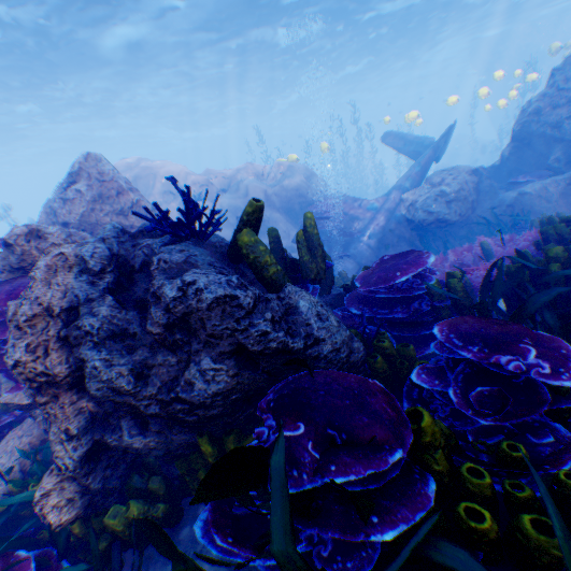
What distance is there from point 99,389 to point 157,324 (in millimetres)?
554

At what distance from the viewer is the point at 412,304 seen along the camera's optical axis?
3669mm

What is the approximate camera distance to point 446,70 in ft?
159

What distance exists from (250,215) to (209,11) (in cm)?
2226

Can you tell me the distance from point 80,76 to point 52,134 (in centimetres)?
1901

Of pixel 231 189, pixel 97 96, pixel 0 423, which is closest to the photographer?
pixel 0 423

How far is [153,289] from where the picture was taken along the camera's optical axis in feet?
8.16

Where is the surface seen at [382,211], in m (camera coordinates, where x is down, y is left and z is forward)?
(-2.66, -3.47, 12.28)

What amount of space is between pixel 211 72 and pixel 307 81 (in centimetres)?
1364

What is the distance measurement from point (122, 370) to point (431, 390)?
214 cm

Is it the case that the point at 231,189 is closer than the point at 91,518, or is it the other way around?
the point at 91,518

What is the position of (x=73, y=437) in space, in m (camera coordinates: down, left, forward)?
(1.14, 1.58, 2.59)

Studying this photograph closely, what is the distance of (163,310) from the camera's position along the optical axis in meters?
2.43

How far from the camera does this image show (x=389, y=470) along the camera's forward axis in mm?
1630

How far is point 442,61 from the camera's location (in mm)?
42694

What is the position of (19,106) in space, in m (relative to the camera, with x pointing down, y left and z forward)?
(-14.43, 21.45, 28.19)

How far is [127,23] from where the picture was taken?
18.7 meters

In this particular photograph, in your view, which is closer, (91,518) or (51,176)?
(91,518)

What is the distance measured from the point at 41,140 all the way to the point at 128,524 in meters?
50.5

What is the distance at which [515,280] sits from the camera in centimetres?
316

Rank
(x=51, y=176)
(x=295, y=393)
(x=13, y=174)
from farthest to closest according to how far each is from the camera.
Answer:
1. (x=51, y=176)
2. (x=13, y=174)
3. (x=295, y=393)

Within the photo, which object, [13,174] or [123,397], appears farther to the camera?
[13,174]

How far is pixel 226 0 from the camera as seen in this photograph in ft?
60.4
